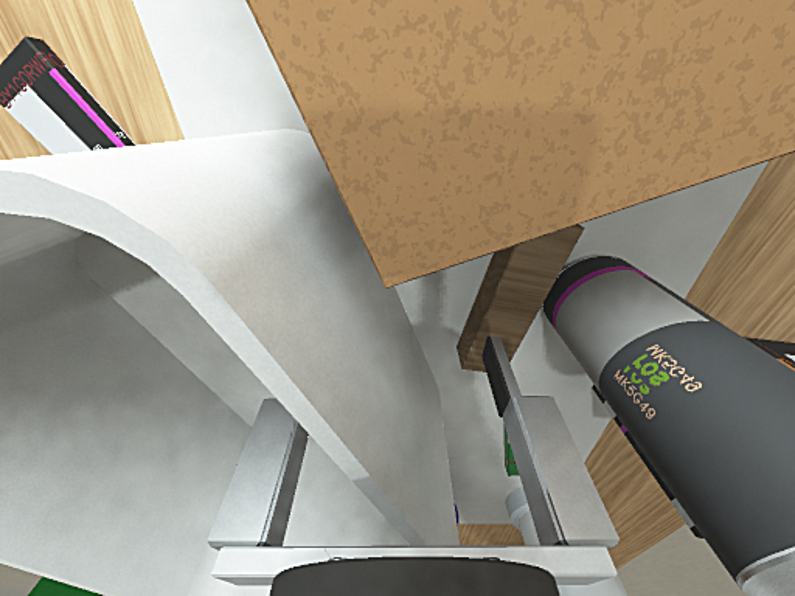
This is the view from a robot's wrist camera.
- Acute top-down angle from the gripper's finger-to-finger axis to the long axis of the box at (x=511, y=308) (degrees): 79 degrees
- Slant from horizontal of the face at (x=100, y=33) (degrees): 0 degrees
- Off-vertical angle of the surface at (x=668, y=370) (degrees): 0 degrees
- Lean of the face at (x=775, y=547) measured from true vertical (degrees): 0 degrees
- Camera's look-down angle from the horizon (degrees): 57 degrees
